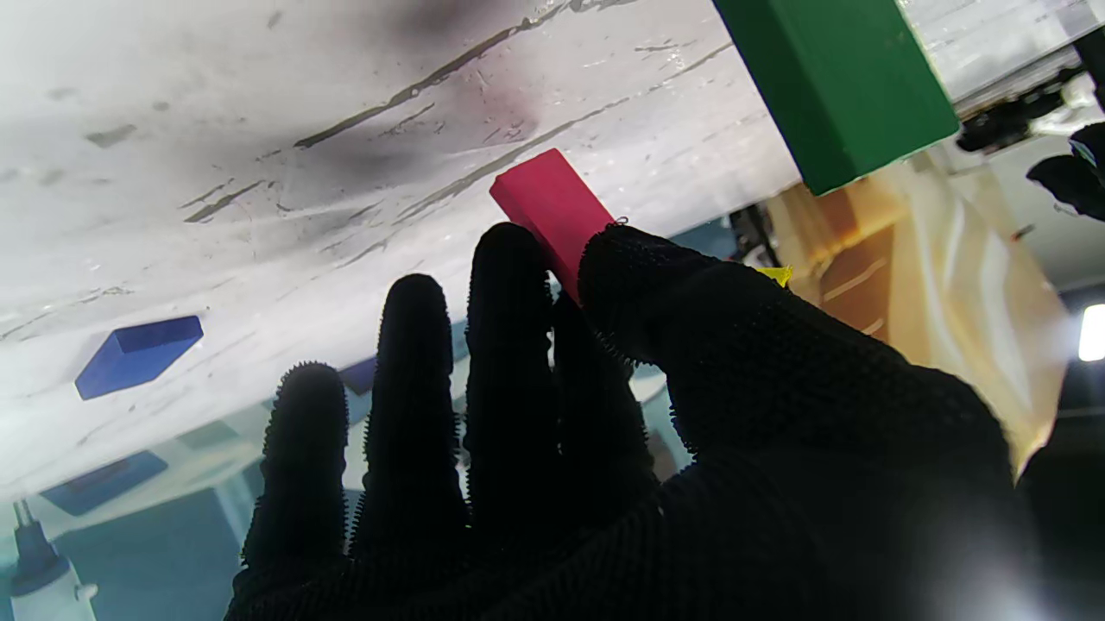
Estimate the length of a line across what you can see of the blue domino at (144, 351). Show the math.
Actual span: about 3.6 cm
Edge pixels: (82, 371), (203, 334)
Span in pixels = sqrt((203 - 82)^2 + (371 - 334)^2) = 127 px
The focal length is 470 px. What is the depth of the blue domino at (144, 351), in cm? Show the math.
Depth = focal length * actual span / span in pixels = 470 * 3.6 / 127 = 13.3 cm
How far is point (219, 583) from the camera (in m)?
0.463
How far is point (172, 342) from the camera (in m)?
0.124
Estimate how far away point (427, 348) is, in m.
0.122
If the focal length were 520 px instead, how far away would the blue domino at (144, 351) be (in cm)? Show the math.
Depth = focal length * actual span / span in pixels = 520 * 3.6 / 127 = 14.7 cm
